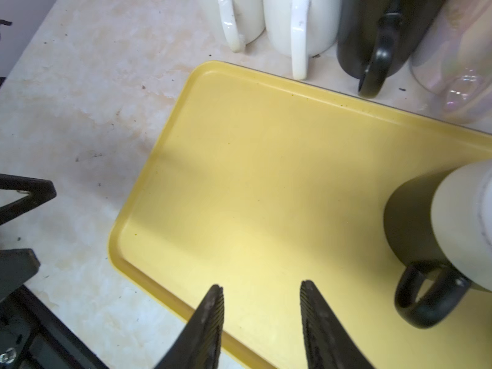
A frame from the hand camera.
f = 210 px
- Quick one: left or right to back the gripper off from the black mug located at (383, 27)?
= left
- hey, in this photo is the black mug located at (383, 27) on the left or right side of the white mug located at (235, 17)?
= right
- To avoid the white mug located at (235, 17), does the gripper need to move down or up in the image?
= down
